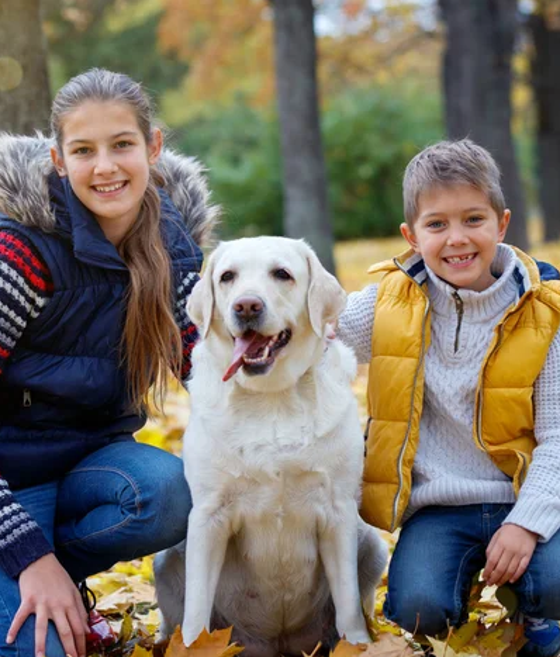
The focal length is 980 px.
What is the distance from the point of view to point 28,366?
3031 mm

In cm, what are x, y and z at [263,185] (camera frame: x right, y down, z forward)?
(-34, -296, 2023)

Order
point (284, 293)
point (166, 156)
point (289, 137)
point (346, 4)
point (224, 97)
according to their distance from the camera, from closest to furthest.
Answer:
point (284, 293)
point (166, 156)
point (289, 137)
point (346, 4)
point (224, 97)

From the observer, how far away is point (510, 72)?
46.6 feet

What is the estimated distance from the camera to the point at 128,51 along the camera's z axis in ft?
83.2

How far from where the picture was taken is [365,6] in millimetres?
18336

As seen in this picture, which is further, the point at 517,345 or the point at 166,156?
the point at 166,156

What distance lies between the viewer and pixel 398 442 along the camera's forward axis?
2.94 metres

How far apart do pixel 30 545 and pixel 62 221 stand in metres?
1.00

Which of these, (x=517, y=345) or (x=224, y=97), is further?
(x=224, y=97)

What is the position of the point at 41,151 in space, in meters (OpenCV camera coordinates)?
(-0.78, -0.58, 3.19)

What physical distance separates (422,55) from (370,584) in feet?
86.2

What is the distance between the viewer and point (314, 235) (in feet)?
32.0

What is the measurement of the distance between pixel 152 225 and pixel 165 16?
19.6 meters

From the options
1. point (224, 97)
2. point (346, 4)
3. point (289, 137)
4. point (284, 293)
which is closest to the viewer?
point (284, 293)

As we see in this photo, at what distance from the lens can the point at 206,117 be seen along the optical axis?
26818mm

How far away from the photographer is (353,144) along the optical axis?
2110 cm

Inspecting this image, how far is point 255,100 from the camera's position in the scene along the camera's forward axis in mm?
21691

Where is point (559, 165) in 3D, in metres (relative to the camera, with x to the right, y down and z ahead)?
(5.85, -3.42, 20.61)

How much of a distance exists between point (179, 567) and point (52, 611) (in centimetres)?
46

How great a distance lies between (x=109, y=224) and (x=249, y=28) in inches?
588

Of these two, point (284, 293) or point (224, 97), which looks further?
point (224, 97)

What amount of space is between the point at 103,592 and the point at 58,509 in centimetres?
64
